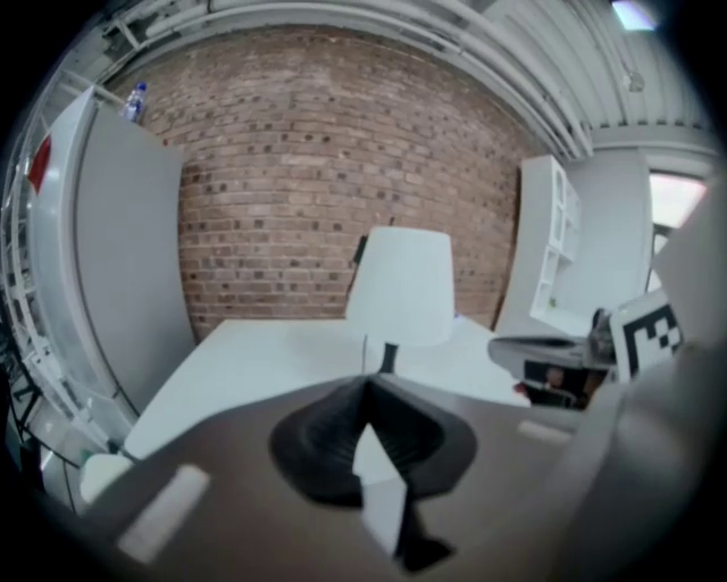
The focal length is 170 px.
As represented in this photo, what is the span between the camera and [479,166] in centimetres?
82.4

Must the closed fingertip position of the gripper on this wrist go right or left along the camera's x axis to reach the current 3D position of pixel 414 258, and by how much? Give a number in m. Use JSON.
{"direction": "right", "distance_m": 0.063}

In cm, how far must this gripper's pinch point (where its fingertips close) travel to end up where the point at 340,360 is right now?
41.0

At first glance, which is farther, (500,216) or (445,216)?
(500,216)

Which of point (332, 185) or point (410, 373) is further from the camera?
point (332, 185)

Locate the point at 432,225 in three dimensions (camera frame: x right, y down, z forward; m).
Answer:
(0.366, -0.355, 0.863)

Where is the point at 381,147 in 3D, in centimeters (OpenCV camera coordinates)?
(7.8, -69.3, 68.2)

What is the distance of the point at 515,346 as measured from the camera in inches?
4.70

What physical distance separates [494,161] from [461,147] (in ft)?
1.05

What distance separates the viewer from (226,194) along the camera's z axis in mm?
584

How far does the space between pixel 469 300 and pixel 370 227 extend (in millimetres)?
856

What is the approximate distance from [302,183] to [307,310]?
600 millimetres

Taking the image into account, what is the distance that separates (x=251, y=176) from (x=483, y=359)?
3.875 ft

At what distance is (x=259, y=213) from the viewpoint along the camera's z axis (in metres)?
0.65

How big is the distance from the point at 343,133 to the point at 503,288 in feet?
4.95

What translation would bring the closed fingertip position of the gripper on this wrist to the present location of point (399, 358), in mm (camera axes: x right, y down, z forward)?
(100, 160, 401)

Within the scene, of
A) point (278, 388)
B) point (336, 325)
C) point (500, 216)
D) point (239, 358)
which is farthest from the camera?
point (500, 216)

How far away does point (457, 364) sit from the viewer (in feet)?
1.60

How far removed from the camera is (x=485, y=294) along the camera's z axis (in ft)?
3.69

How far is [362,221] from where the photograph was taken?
772mm

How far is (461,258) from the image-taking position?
3.199 ft

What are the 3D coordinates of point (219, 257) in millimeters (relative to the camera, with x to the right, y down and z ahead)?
(-677, -156, 653)

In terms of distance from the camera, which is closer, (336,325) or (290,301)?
(336,325)

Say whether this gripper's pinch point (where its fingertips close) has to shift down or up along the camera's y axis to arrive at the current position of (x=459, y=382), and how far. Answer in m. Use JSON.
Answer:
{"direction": "down", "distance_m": 0.204}

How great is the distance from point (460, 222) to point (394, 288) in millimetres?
930

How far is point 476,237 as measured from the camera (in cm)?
96.0

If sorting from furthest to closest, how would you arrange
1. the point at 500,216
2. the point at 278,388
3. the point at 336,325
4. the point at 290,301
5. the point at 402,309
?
the point at 500,216
the point at 290,301
the point at 336,325
the point at 278,388
the point at 402,309
